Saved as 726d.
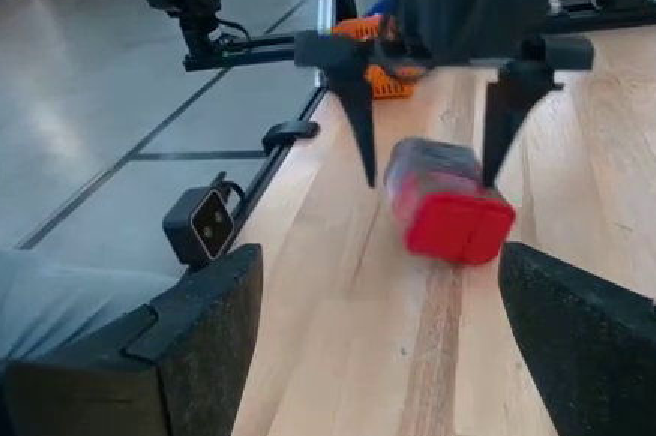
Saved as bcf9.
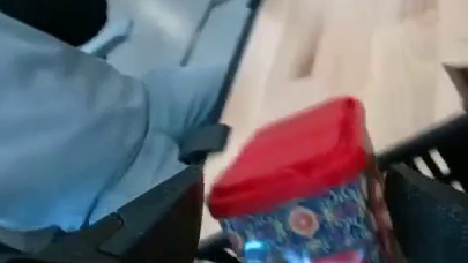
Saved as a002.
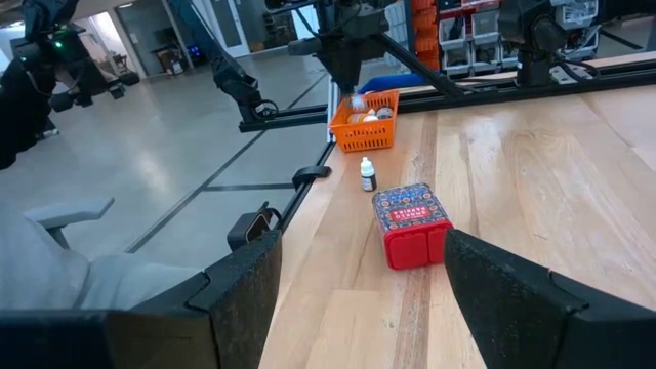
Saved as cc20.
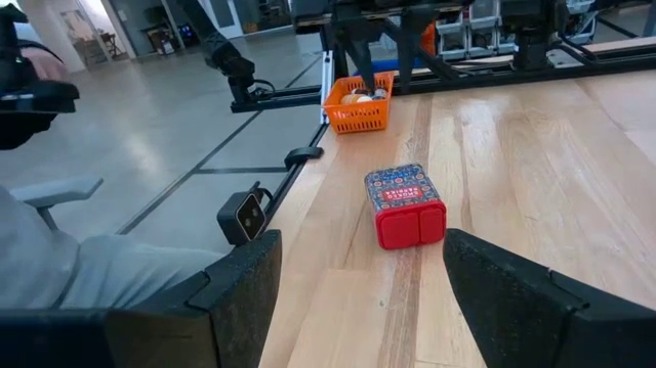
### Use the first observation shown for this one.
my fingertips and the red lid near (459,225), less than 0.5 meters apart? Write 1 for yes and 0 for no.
1

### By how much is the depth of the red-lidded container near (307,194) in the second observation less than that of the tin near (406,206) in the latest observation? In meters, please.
0.215

